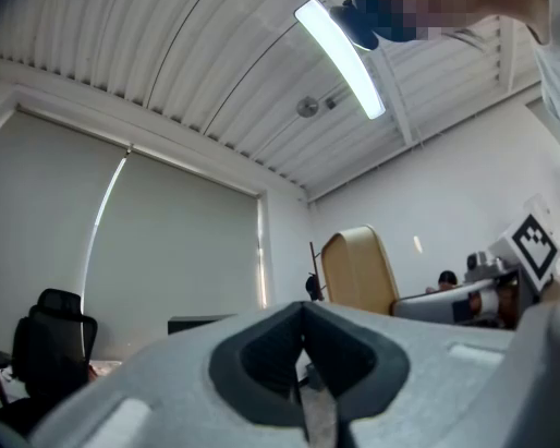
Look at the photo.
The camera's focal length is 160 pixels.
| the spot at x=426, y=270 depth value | 1.57 m |
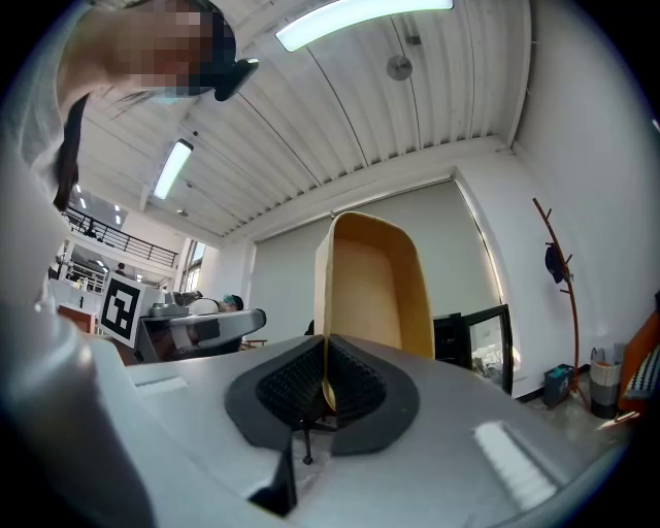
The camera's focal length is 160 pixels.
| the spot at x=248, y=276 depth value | 2.93 m |
